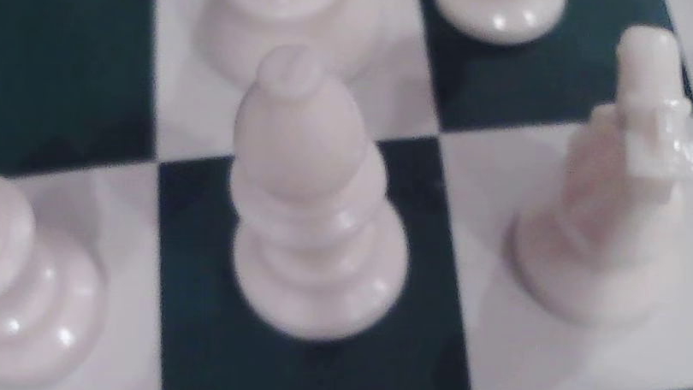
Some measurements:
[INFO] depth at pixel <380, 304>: 12.4 cm
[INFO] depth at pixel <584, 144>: 11.3 cm
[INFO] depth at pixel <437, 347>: 12.5 cm
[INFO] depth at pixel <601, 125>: 10.9 cm
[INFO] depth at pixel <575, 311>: 12.2 cm
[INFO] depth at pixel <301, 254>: 11.6 cm
